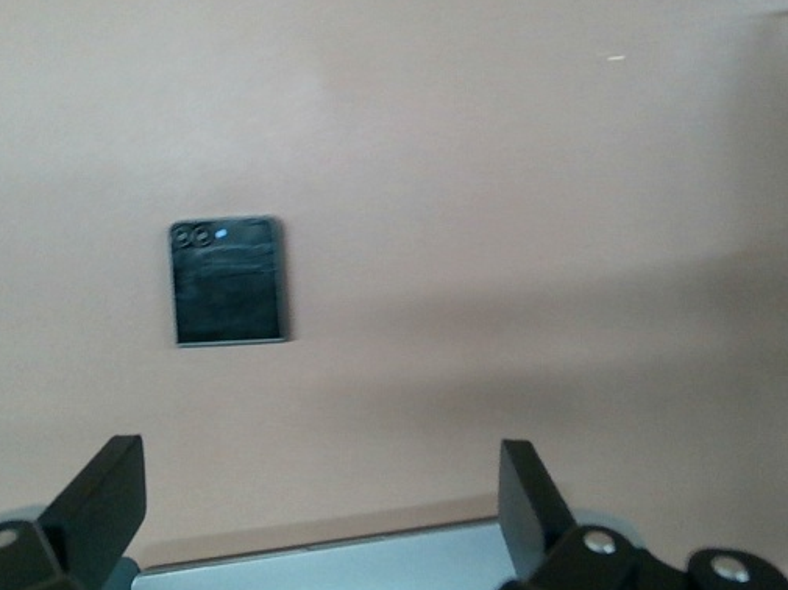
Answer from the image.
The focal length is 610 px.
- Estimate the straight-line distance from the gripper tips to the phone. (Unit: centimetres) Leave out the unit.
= 25.4
